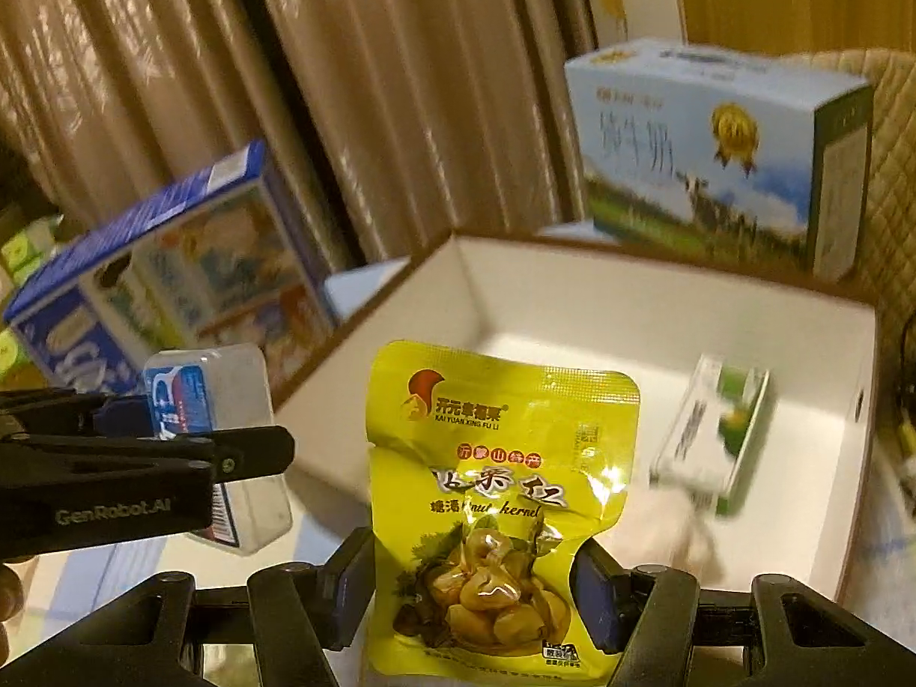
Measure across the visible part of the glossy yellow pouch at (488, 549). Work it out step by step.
Real size ≈ 8.5 cm
Edge pixels: (476, 683), (506, 360)
Size in pixels = √((506 - 476)² + (683 - 360)²) = 324 px
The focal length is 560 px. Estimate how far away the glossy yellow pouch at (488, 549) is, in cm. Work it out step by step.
Distance = focal length · real size / size in pixels = 560 · 8.5 / 324 = 14.7 cm
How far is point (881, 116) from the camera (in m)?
0.437
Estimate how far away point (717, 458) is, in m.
0.338
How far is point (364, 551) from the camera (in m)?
0.127
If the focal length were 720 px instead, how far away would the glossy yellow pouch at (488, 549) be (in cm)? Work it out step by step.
Distance = focal length · real size / size in pixels = 720 · 8.5 / 324 = 18.9 cm
